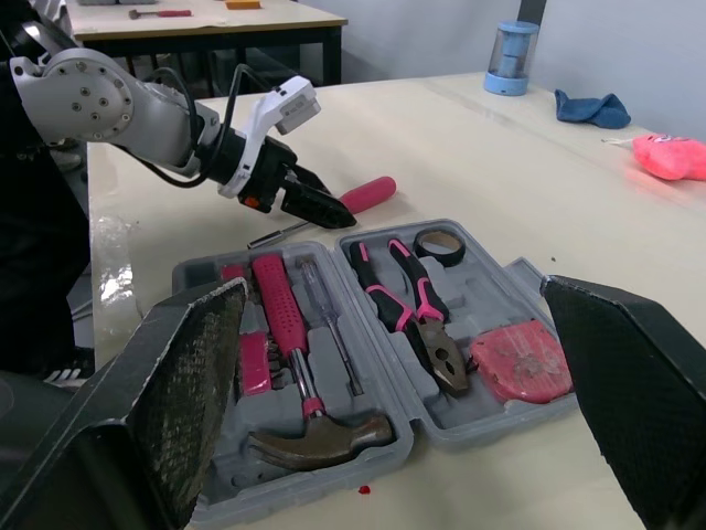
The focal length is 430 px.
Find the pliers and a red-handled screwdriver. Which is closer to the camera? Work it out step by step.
Pliers: pixel (435, 348), depth ≈ 27.6 cm
Red-handled screwdriver: pixel (378, 190), depth ≈ 43.9 cm
Compare the depths: 27.6 < 43.9
Closer: pliers
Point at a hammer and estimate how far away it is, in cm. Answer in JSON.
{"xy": [329, 444], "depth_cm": 22.5}
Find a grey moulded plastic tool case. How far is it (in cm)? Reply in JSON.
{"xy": [487, 297], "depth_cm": 32.4}
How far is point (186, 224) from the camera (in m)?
0.416
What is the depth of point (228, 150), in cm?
35.1
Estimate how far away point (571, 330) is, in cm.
8.9
